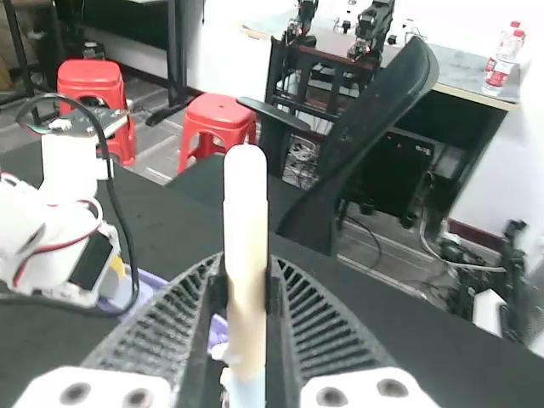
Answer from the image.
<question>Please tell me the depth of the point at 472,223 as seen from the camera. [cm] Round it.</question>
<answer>I'd say 197 cm.</answer>
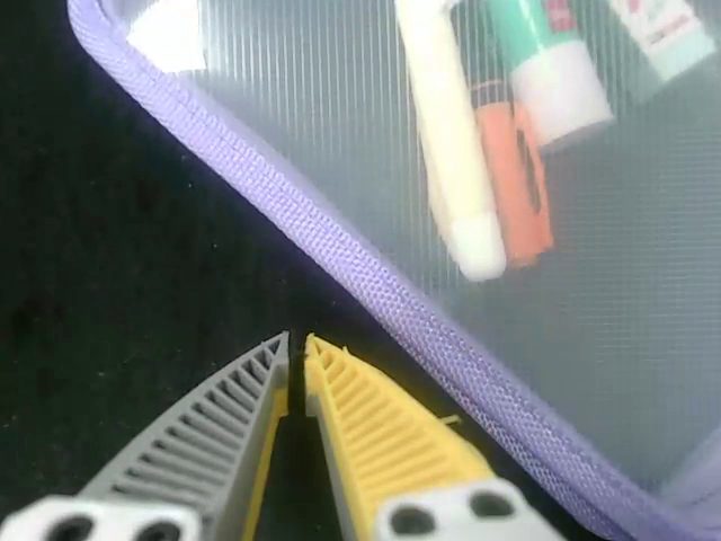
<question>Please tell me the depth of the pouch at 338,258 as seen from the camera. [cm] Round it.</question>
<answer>I'd say 14 cm.</answer>
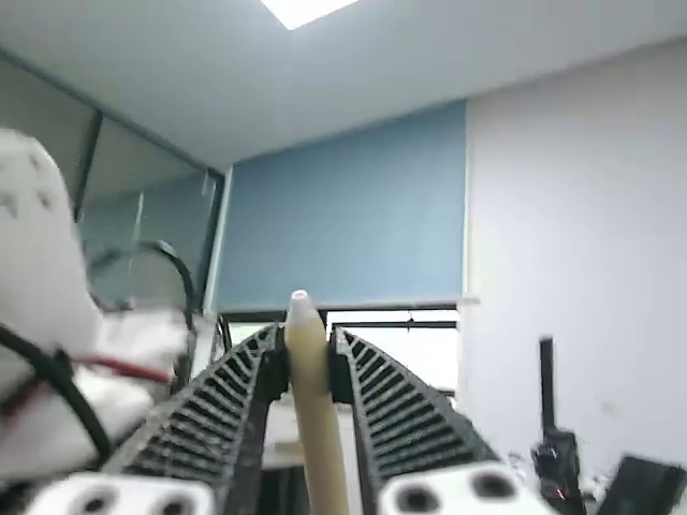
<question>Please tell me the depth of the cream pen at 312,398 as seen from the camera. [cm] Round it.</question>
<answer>I'd say 14 cm.</answer>
